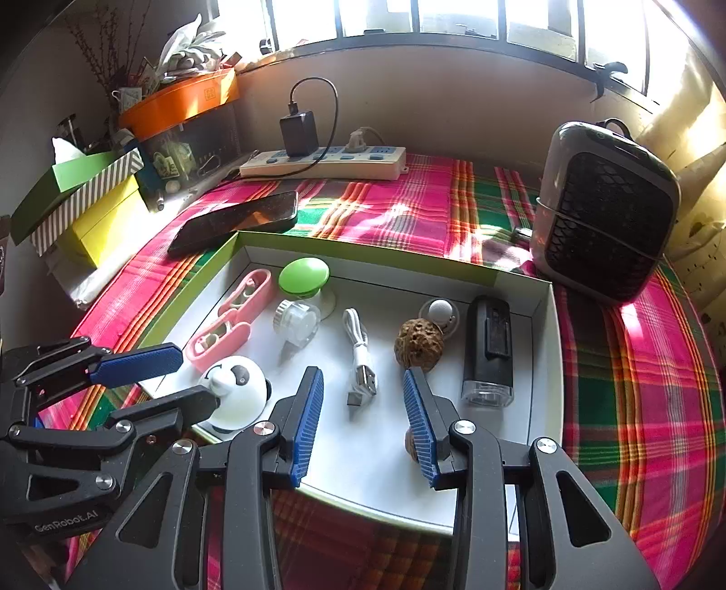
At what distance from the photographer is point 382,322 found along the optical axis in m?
0.182

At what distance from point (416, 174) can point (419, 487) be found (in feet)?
1.177

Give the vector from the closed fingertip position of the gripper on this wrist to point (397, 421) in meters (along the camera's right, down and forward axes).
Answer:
(0.018, 0.026, 0.010)

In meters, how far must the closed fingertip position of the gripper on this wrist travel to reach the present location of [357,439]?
0.035

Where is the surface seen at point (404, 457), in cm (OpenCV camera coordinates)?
(2.2, 7.8, 12.5)

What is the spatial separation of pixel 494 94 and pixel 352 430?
48.1cm

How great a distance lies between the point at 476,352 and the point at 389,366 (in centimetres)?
5.1

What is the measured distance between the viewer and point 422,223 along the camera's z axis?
258 millimetres

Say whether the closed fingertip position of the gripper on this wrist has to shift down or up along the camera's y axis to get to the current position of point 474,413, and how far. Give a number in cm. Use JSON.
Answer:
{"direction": "down", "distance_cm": 2.3}

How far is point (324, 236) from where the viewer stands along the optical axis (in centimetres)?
25.5

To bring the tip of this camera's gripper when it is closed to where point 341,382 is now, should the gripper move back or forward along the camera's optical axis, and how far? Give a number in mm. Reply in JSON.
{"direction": "forward", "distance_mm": 28}

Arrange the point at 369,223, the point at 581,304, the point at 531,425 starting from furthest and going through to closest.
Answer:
the point at 369,223 → the point at 581,304 → the point at 531,425

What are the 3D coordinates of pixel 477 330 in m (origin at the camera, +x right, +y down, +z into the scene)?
(0.066, 0.015, 0.149)

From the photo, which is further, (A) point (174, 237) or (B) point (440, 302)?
(A) point (174, 237)

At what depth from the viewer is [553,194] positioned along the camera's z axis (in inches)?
6.04

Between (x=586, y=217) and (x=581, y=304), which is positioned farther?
(x=581, y=304)

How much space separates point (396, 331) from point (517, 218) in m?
0.208

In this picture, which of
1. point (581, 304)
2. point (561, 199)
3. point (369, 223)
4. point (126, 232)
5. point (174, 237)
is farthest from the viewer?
point (126, 232)

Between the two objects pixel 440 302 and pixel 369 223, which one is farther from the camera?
pixel 369 223

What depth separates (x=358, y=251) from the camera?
0.188 m

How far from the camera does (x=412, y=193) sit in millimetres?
307

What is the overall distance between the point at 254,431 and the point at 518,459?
3.20 inches

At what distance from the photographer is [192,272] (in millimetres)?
246

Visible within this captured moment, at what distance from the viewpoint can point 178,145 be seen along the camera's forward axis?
376 millimetres

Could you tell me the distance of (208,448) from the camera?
69mm

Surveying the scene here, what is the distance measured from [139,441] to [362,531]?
10.7 cm

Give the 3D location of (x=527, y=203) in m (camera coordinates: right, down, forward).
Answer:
(0.207, -0.126, 0.287)
